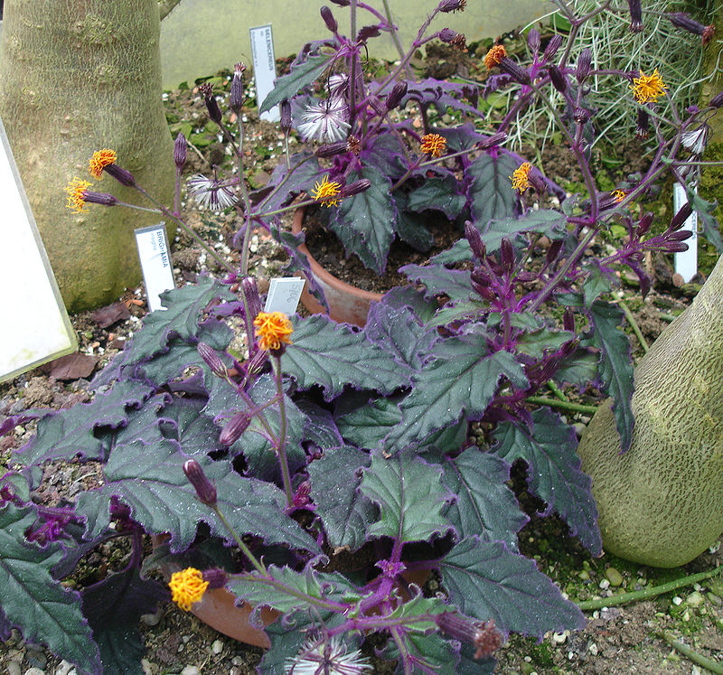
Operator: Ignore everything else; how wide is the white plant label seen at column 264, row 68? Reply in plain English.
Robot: Close to 1.0 inches.
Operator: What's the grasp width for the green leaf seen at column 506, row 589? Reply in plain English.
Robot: About 2.3 inches.
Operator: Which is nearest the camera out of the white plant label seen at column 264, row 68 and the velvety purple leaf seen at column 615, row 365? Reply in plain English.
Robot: Pretty sure it's the velvety purple leaf.
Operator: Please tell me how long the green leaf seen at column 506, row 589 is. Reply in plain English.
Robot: It's about 4.9 inches long.
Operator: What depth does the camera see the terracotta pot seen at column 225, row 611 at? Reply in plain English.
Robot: It's roughly 35.2 inches from the lens.
